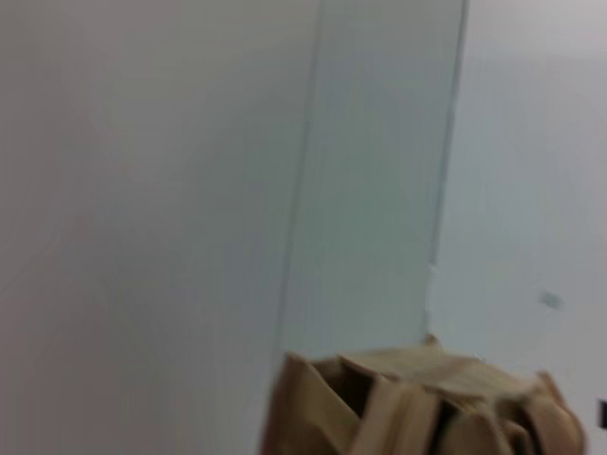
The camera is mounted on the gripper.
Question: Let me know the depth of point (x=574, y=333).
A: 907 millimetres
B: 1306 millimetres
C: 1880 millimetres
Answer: A

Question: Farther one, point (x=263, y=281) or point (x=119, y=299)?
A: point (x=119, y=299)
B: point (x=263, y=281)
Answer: B

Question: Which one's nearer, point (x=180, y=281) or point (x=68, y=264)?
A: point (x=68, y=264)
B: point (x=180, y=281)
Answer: A

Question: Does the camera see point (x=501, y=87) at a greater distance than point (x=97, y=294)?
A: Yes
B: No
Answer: A

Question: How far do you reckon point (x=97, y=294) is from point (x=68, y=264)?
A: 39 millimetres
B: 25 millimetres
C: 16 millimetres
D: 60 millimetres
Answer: A

